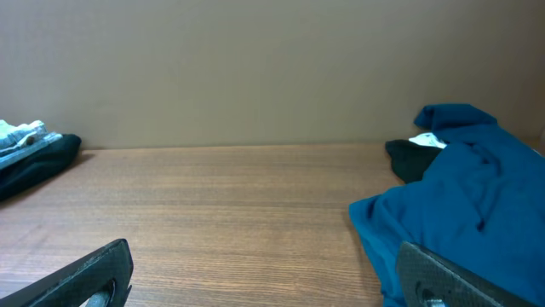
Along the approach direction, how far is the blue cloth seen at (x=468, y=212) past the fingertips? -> 21.0 centimeters
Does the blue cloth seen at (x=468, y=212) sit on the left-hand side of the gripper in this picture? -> no
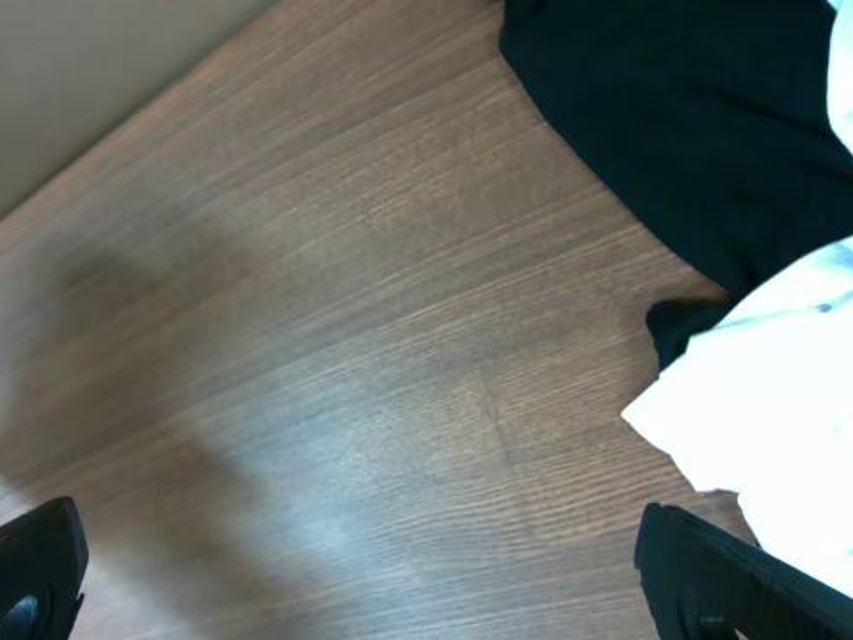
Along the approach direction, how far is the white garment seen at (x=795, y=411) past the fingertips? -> 13.2 centimeters
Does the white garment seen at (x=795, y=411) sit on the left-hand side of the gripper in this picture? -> no
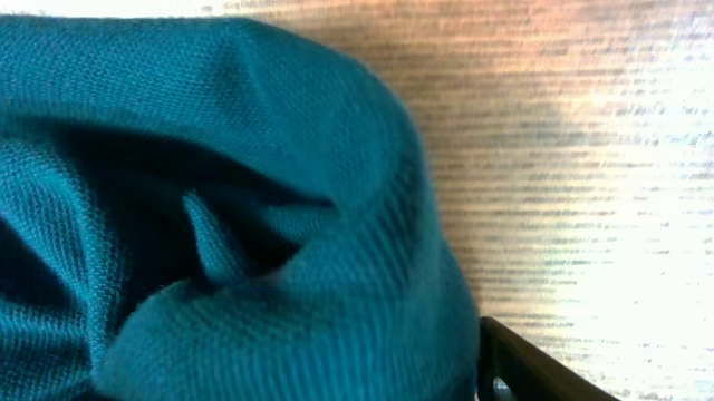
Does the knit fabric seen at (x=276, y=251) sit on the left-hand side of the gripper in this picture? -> yes
